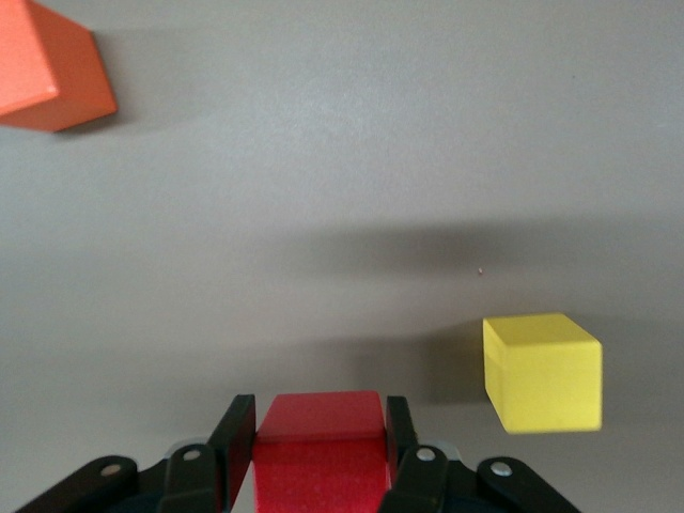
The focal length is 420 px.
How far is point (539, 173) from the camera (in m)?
0.242
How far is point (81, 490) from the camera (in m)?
0.097
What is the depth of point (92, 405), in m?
0.295
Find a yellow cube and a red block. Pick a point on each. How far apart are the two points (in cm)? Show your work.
Yellow cube: pixel (542, 360), depth ≈ 21.4 cm
Red block: pixel (319, 456), depth ≈ 14.4 cm
Difference across the image ≈ 11.3 cm
Depth difference = 21.4 − 14.4 = 7.0 cm
Straight-line distance = √(difference across the image² + depth difference²) = √(11.3² + 7.0²) = 13.3 cm
